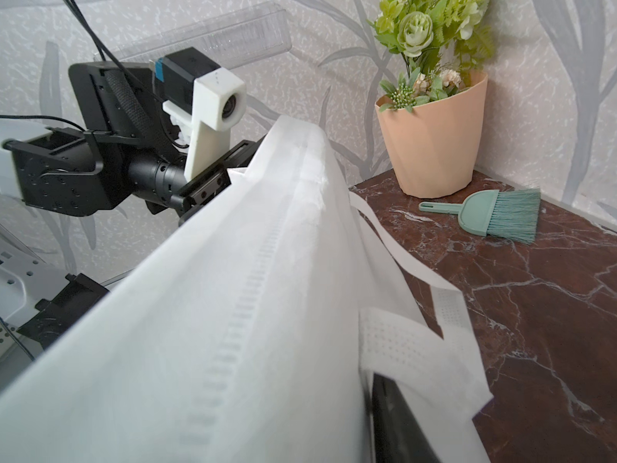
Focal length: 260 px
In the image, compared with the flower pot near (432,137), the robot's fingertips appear lower.
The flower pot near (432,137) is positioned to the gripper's right.
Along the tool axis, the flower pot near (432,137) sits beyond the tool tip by 408 mm.
